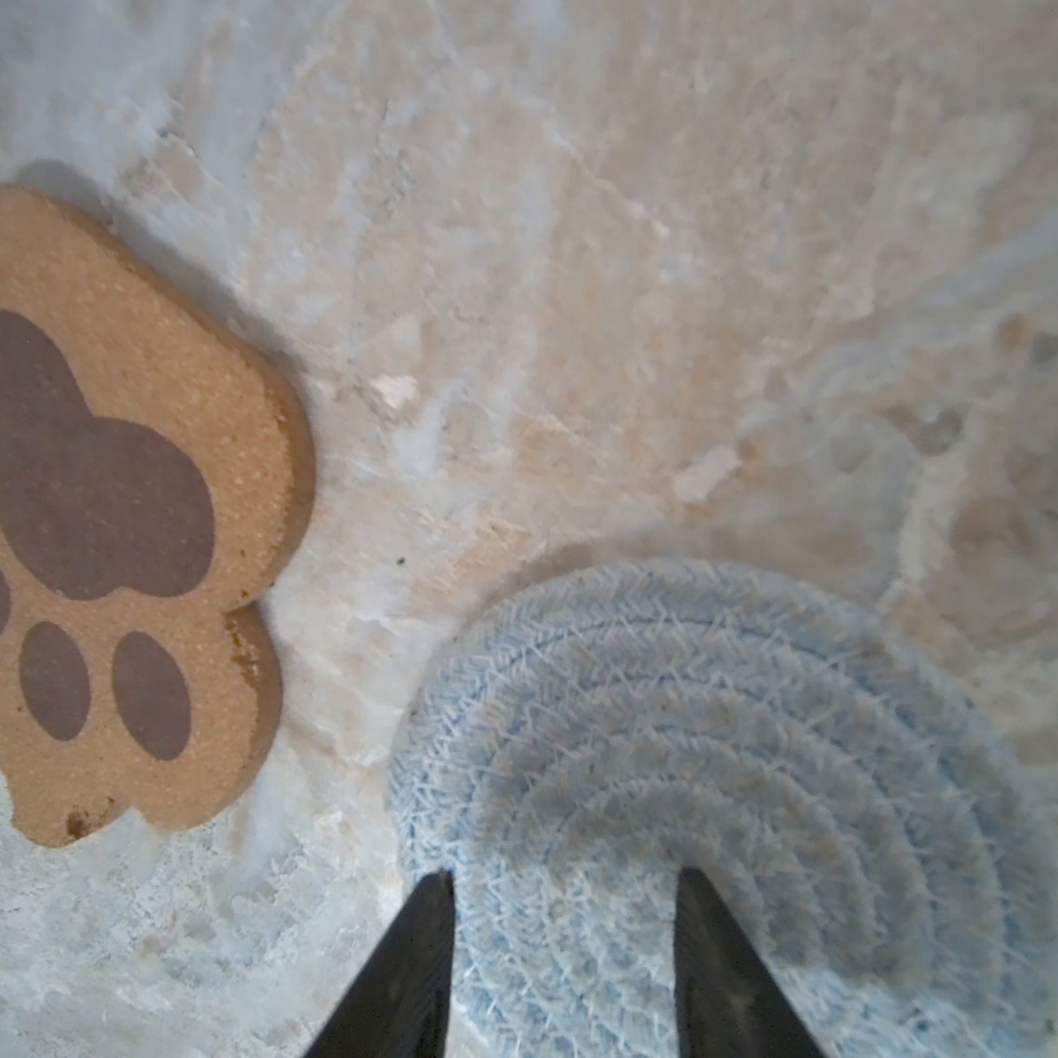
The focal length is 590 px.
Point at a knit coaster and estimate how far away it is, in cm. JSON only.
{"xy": [666, 714], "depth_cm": 10.1}
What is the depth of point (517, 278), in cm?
9.9
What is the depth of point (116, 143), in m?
0.120
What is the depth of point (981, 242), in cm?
8.1
